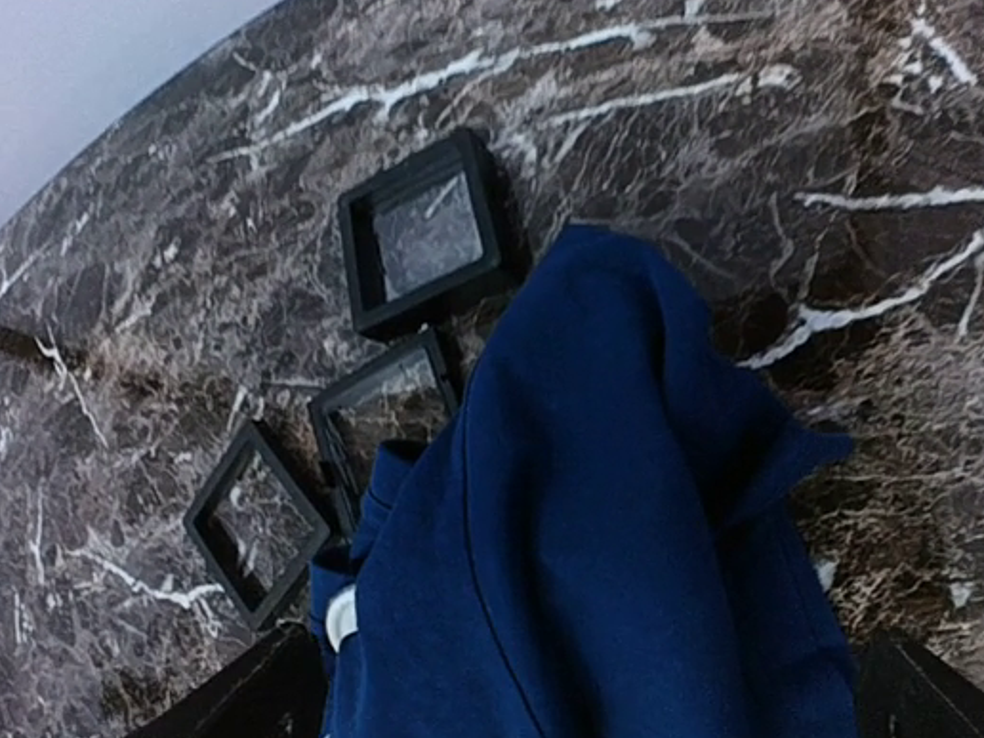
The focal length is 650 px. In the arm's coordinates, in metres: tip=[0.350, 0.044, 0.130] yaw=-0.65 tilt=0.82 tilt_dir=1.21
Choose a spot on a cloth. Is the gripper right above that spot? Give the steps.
Cloth: pixel (609, 584)
Where the gripper would land: (674, 624)
Offset right in the image: about -0.017 m
Offset up in the image: about 0.011 m
Image right, in the arm's axes = (cos(yaw), sin(yaw)) = (cos(-0.65), sin(-0.65)) = (0.796, -0.605)
Image up, in the arm's axes = (-sin(yaw), cos(yaw)) = (0.605, 0.796)
Move = offset right * image right + offset up * image up = -0.017 * (0.796, -0.605) + 0.011 * (0.605, 0.796) = (-0.007, 0.019) m
Goal = tip + move = (0.350, 0.044) + (-0.007, 0.019) = (0.343, 0.063) m
Length of the move = sqrt((-0.007)^2 + 0.019^2) = 0.02025 m
Lined up (within 0.02 m)? 0.02025 >= 0.02, so no
